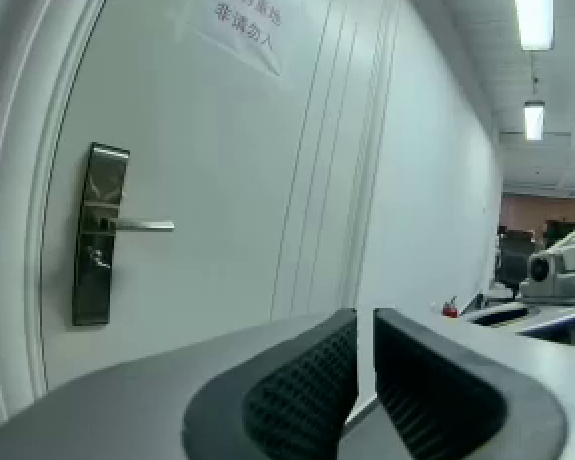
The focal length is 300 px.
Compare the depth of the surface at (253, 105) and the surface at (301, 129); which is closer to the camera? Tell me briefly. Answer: The surface at (253, 105), I think.
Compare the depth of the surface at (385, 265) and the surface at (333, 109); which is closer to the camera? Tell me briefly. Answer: The surface at (333, 109), I think.
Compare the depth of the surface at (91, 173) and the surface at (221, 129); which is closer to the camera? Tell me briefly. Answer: The surface at (91, 173), I think.
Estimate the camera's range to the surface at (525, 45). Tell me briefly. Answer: Around 46.5 inches.
